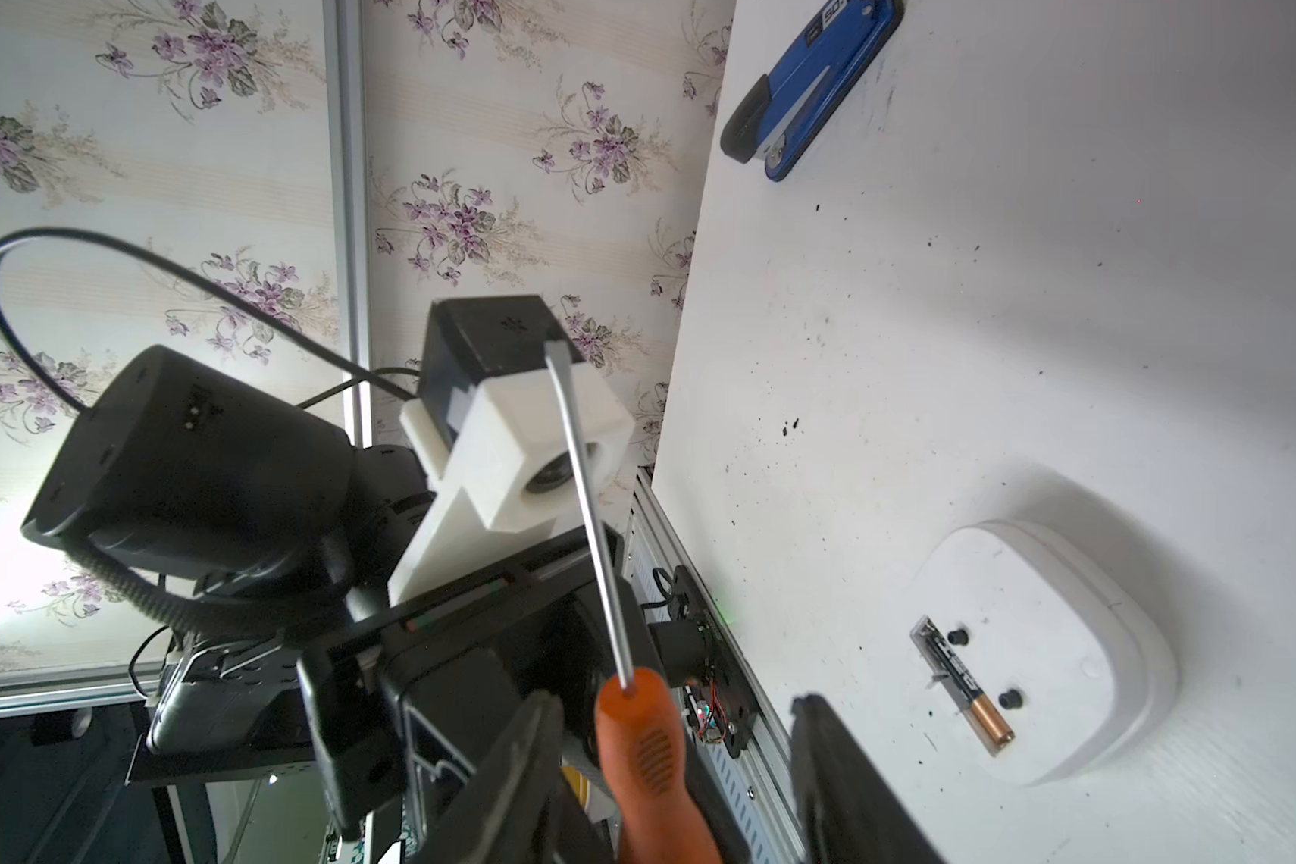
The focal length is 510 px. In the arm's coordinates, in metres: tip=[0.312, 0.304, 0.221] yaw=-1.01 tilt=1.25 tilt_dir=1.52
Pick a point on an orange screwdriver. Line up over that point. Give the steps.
Orange screwdriver: at (652, 768)
Going straight down, the gripper lands at: (1252, 619)
Offset right in the image ~ -0.013 m
Offset up in the image ~ -0.013 m
Image right, in the arm's axes = (cos(yaw), sin(yaw)) = (cos(-1.01), sin(-1.01)) = (0.532, -0.847)
Image up, in the arm's axes = (-sin(yaw), cos(yaw)) = (0.847, 0.532)
Move = offset right * image right + offset up * image up = -0.013 * (0.532, -0.847) + (-0.013) * (0.847, 0.532) = (-0.018, 0.004) m
Goal = tip + move = (0.312, 0.304) + (-0.018, 0.004) = (0.294, 0.308) m
Length of the move = sqrt((-0.018)**2 + 0.004**2) = 0.018 m
Lined up already (within 0.02 m)? 0.018 < 0.02, so yes
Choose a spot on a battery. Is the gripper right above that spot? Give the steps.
Battery: at (965, 687)
Going straight down, the gripper lands at: (1252, 619)
Offset right in the image ~ -0.084 m
Offset up in the image ~ -0.043 m
Image right, in the arm's axes = (cos(yaw), sin(yaw)) = (cos(-1.01), sin(-1.01)) = (0.532, -0.847)
Image up, in the arm's axes = (-sin(yaw), cos(yaw)) = (0.847, 0.532)
Move = offset right * image right + offset up * image up = -0.084 * (0.532, -0.847) + (-0.043) * (0.847, 0.532) = (-0.081, 0.048) m
Goal = tip + move = (0.312, 0.304) + (-0.081, 0.048) = (0.231, 0.352) m
Length of the move = sqrt((-0.081)**2 + 0.048**2) = 0.094 m
Lined up (within 0.02 m)? 0.094 >= 0.02, so no
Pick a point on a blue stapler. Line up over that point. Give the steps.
Blue stapler: at (816, 72)
Going straight down, the gripper lands at: (1252, 619)
Offset right in the image ~ -0.180 m
Offset up in the image ~ 0.321 m
Image right, in the arm's axes = (cos(yaw), sin(yaw)) = (cos(-1.01), sin(-1.01)) = (0.532, -0.847)
Image up, in the arm's axes = (-sin(yaw), cos(yaw)) = (0.847, 0.532)
Move = offset right * image right + offset up * image up = -0.180 * (0.532, -0.847) + 0.321 * (0.847, 0.532) = (0.176, 0.323) m
Goal = tip + move = (0.312, 0.304) + (0.176, 0.323) = (0.488, 0.627) m
Length of the move = sqrt(0.176**2 + 0.323**2) = 0.368 m
Lined up already (within 0.02 m)? 0.368 >= 0.02, so no
